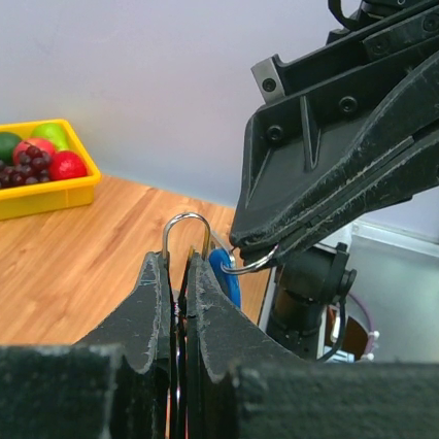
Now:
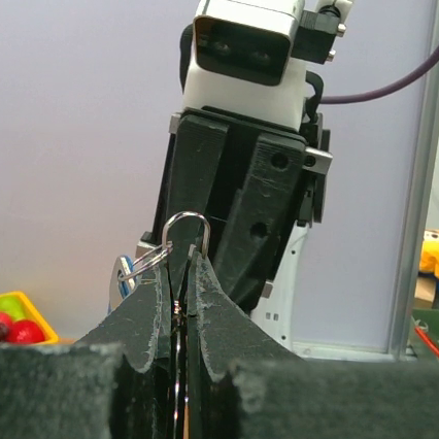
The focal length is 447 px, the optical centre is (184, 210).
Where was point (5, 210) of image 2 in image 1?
[52, 27]
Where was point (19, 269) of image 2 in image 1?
[64, 95]
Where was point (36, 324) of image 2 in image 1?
[79, 157]
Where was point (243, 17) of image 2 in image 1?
out of view
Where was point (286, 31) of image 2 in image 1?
out of view
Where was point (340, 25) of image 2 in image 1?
moved
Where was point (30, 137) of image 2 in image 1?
out of view
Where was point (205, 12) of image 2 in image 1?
moved
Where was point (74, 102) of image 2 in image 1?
out of view
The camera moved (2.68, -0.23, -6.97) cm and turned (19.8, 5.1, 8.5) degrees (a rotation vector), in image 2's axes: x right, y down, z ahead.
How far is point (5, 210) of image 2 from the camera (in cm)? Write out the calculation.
Match in image 1: (52, 27)
Lens distortion: small
Without the rotation = (52, 27) rotated by (-19.8, -5.1, -8.5) degrees = (4, 210)
Disparity in x = 4 − 5 = -1 px, too small to triangulate
Depth by eye ≈ 94.2 cm
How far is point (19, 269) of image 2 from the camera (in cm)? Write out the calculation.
Match in image 1: (64, 95)
Lens distortion: small
Without the rotation = (64, 95) rotated by (-19.8, -5.1, -8.5) degrees = (19, 273)
Disparity in y = 273 − 269 = 4 px, too small to triangulate
Depth by eye ≈ 97.1 cm
